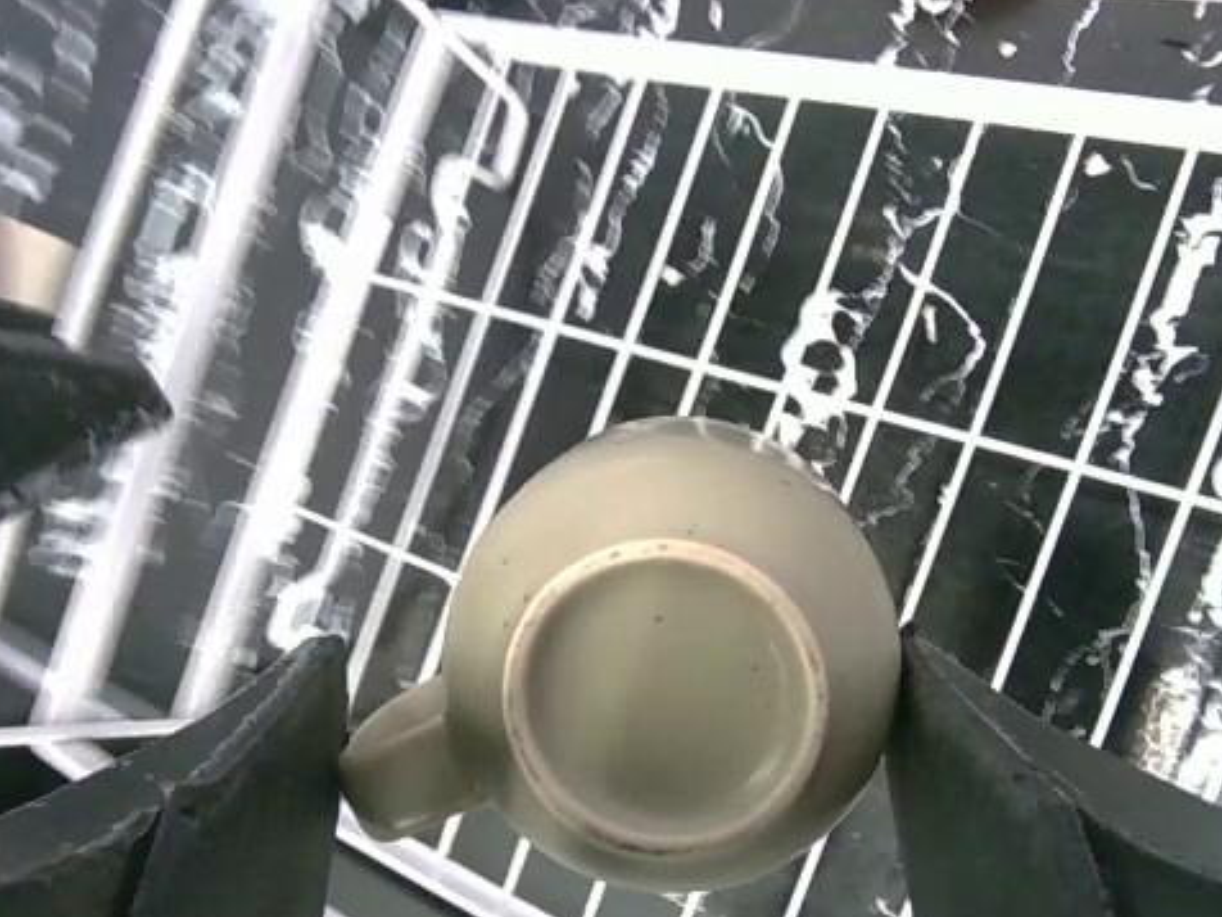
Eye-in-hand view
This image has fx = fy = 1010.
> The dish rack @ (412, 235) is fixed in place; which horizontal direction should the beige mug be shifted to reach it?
left
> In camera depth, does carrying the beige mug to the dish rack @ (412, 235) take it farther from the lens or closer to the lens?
farther
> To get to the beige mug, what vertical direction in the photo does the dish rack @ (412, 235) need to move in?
down
